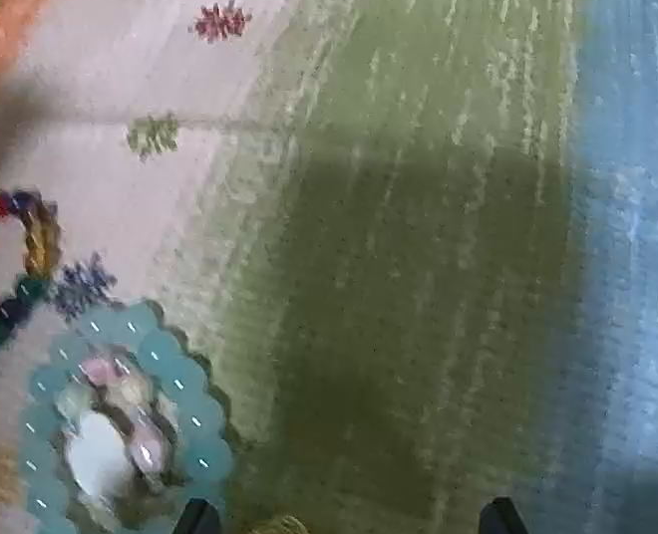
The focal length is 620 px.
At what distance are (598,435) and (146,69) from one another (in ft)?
0.642

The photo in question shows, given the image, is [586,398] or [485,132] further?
[485,132]

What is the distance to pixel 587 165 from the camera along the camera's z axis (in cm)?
17.2

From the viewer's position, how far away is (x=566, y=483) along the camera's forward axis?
130mm

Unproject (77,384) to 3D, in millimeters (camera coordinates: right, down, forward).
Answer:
(-70, 30, 157)

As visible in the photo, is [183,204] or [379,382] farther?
[183,204]

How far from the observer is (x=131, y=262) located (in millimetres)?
175

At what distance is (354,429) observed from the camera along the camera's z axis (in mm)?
144

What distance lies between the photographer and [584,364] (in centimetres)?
14.3

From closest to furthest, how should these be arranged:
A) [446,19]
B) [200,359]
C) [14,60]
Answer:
[200,359] → [446,19] → [14,60]

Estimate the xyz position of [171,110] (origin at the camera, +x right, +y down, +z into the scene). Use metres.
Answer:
(-0.054, -0.056, 0.204)

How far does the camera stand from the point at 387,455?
13.9 cm

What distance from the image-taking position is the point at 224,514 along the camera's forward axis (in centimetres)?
13.7

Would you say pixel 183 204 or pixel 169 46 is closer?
pixel 183 204

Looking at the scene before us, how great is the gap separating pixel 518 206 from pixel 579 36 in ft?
0.277

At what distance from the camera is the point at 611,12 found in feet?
0.672

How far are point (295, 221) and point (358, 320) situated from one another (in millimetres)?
36

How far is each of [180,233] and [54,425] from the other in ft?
0.217

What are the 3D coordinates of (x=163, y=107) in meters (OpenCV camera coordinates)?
(-0.058, -0.057, 0.206)

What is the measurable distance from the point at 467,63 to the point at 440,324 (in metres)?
0.098

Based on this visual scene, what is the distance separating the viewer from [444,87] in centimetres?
19.4

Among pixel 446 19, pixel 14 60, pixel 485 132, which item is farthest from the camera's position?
pixel 14 60
